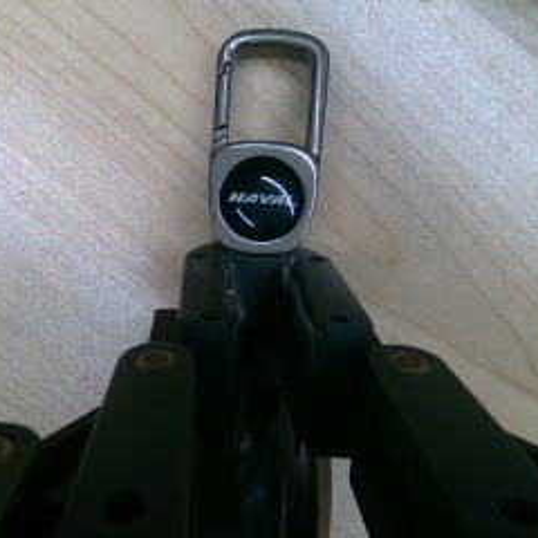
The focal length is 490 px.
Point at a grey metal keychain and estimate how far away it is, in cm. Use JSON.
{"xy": [263, 173], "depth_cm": 7.6}
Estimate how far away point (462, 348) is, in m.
0.112
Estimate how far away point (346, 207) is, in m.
0.105
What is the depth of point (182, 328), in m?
0.072
